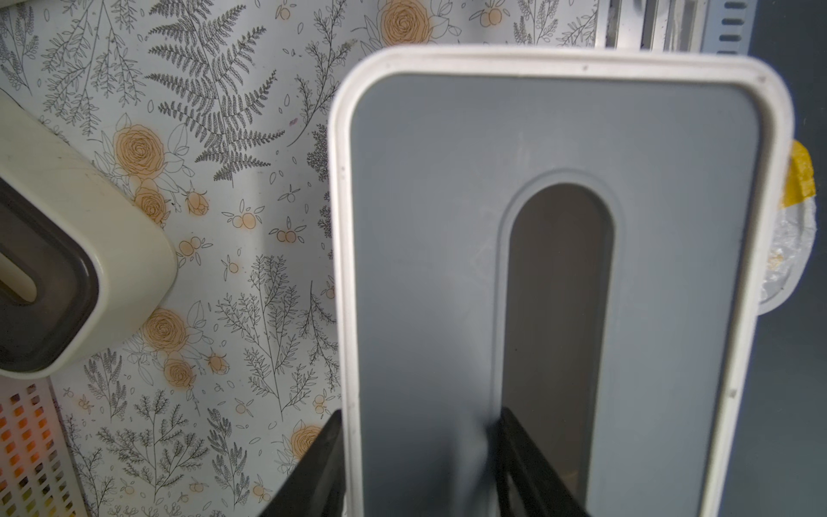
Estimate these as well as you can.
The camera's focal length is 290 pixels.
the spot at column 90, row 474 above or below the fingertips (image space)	Below
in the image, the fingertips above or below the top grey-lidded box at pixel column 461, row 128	Below
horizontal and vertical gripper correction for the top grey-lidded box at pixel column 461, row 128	Right by 10 mm, up by 82 mm
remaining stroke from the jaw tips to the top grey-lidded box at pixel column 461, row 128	14 mm
